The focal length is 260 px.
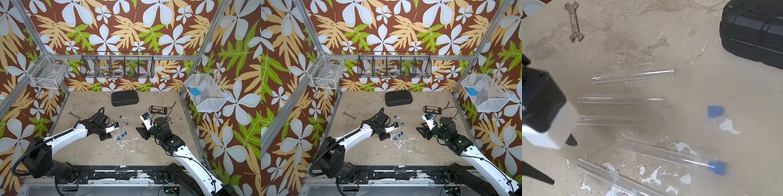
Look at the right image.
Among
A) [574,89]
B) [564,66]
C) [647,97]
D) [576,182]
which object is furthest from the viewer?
[564,66]

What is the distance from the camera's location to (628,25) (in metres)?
0.581

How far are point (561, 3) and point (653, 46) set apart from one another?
307 mm

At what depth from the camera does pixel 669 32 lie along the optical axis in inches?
21.21

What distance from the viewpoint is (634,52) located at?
1.704ft

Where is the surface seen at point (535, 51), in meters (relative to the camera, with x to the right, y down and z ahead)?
(-0.243, -0.084, 0.589)

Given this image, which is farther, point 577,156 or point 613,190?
point 577,156

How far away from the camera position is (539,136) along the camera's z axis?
0.174 meters

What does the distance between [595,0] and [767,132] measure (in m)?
0.508

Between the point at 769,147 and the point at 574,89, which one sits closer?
the point at 769,147

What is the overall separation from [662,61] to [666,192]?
9.42 inches

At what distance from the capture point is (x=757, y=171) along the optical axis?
0.314 m

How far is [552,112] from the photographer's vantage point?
178 mm

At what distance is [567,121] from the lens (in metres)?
0.190

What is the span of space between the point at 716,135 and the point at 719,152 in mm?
27

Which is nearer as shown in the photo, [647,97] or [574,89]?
[647,97]

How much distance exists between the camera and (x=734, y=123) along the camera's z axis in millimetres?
369

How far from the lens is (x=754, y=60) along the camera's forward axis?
43.8cm

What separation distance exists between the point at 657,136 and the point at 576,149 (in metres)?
0.124

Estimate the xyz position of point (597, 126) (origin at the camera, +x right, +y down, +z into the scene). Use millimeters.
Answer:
(-86, 44, 421)

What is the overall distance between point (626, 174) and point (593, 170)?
5.0 centimetres

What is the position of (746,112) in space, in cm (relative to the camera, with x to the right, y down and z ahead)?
(13.9, 2.2, 37.7)

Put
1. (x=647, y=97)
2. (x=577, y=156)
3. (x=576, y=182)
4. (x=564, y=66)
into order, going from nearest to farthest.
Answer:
(x=576, y=182) → (x=577, y=156) → (x=647, y=97) → (x=564, y=66)
